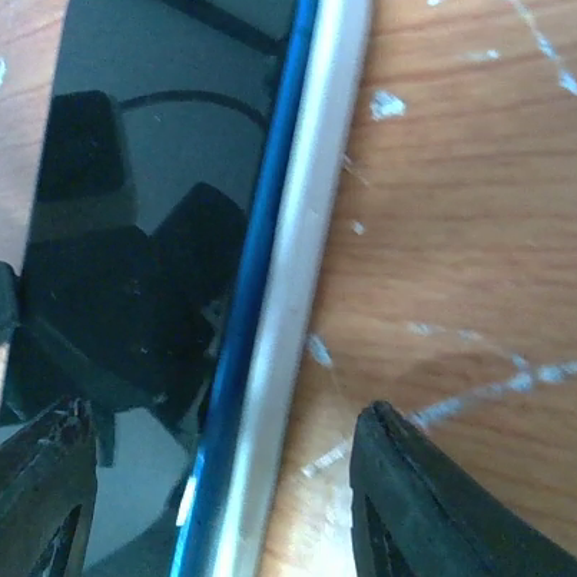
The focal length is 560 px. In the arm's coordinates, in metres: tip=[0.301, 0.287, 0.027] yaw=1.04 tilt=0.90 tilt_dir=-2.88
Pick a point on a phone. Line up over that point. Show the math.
Phone: pixel (183, 50)
Where the gripper would land: (244, 417)
Error right in the image ≈ -0.010 m
Error up in the image ≈ 0.069 m
Image right, in the arm's axes = (cos(yaw), sin(yaw)) = (cos(1.04), sin(1.04)) = (0.506, 0.862)
Image up, in the arm's axes = (-sin(yaw), cos(yaw)) = (-0.862, 0.506)
Move = error right * image right + error up * image up = -0.010 * (0.506, 0.862) + 0.069 * (-0.862, 0.506) = (-0.065, 0.026) m
Target = tip + move = (0.301, 0.287) + (-0.065, 0.026) = (0.236, 0.313) m
Length of the move = sqrt((-0.065)^2 + 0.026^2) = 0.070 m
Lined up to begin with (within 0.02 m)? 0.070 >= 0.02, so no
